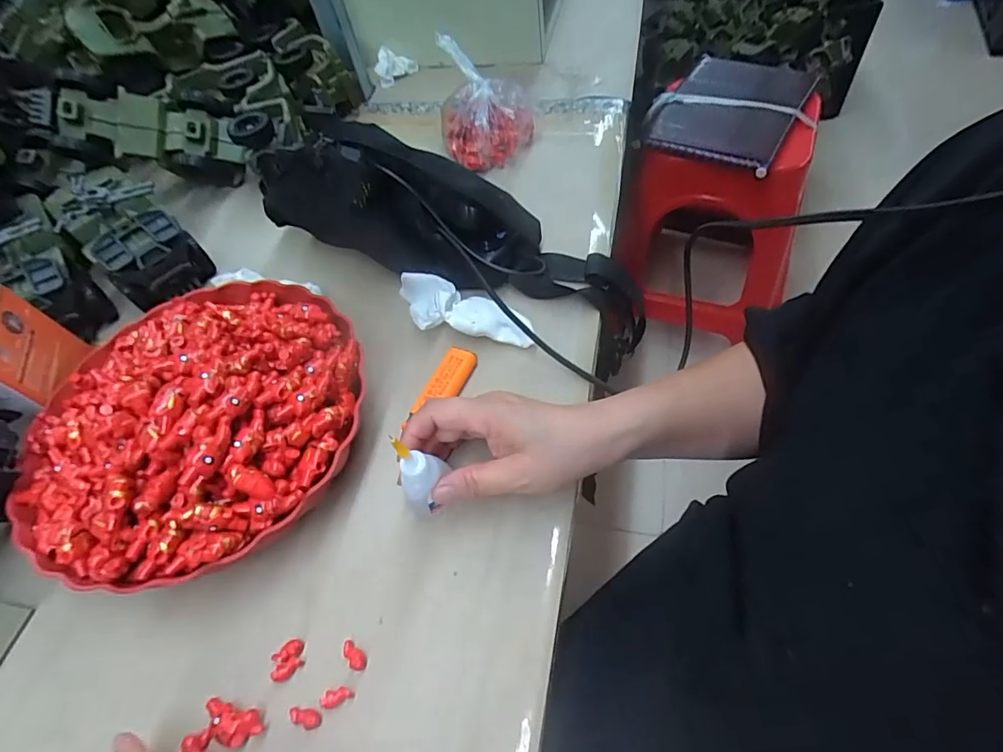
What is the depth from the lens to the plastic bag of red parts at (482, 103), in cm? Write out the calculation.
Edges: (456, 41), (465, 167)
Physical size parallel to the image plane ≈ 13.7 cm
Apparent size = √((465 - 456)² + (167 - 41)²) = 126 px
Focal length ≈ 520 px
Depth = focal length · physical size / apparent size = 520 · 13.7 / 126 = 56.5 cm
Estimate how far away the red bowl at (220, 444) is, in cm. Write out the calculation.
Edges: (21, 548), (352, 328)
Physical size parallel to the image plane ≈ 27.5 cm
Apparent size = √((352 - 21)² + (548 - 328)²) = 397 px
Depth = focal length · physical size / apparent size = 520 · 27.5 / 397 = 36.0 cm
